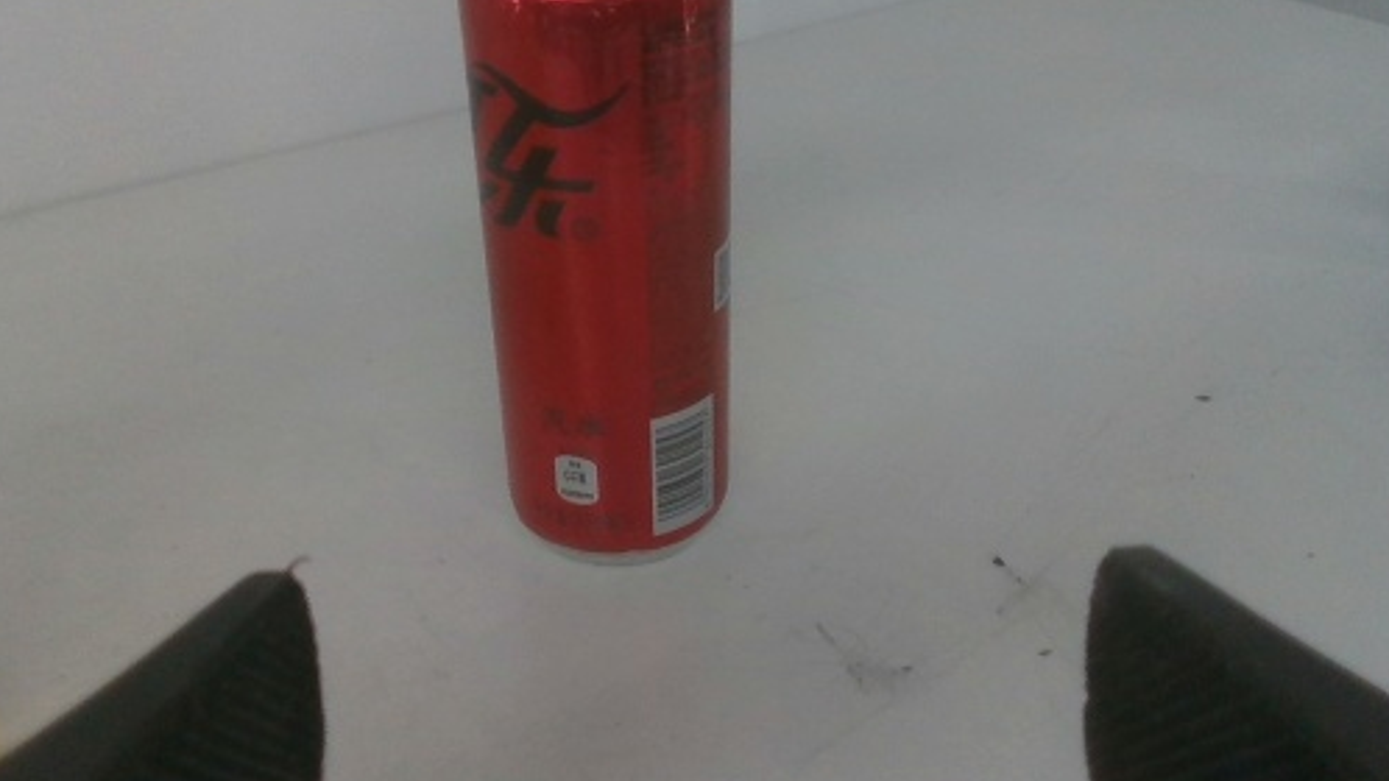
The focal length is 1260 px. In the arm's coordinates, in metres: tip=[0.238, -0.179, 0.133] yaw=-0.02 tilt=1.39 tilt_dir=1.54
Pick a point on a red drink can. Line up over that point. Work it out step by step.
Red drink can: pixel (595, 227)
Where the gripper would land: below the picture
Error right in the picture: about -0.014 m
Error up in the picture: about 0.151 m
Picture right, in the arm's axes = (cos(yaw), sin(yaw)) = (cos(-0.02), sin(-0.02)) = (1.000, -0.020)
Picture up, in the arm's axes = (-sin(yaw), cos(yaw)) = (0.020, 1.000)
Move = error right * picture right + error up * picture up = -0.014 * (1.000, -0.020) + 0.151 * (0.020, 1.000) = (-0.011, 0.151) m
Goal = tip + move = (0.238, -0.179) + (-0.011, 0.151) = (0.227, -0.028) m
Distance to move = sqrt((-0.011)^2 + 0.151^2) = 0.151 m
Lined up already (within 0.02 m)? 0.151 >= 0.02, so no
